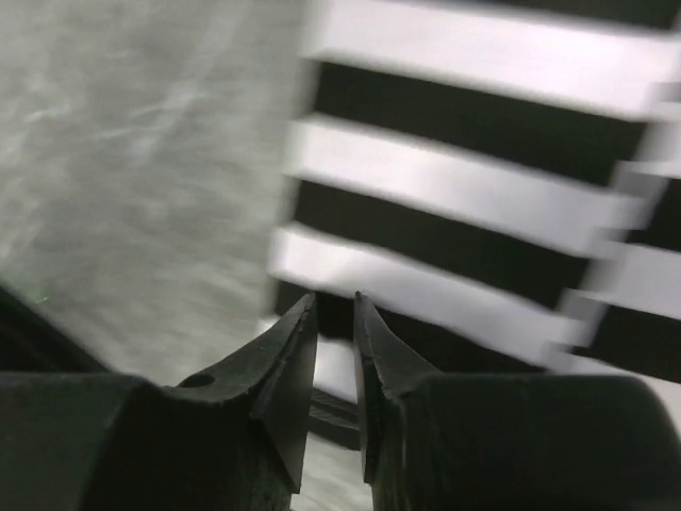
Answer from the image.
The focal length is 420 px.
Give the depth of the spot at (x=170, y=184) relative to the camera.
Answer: 17.4 centimeters
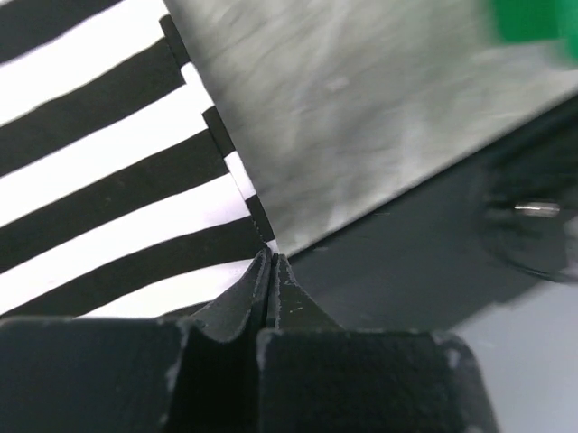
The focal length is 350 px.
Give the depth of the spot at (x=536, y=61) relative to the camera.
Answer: 20.5 centimeters
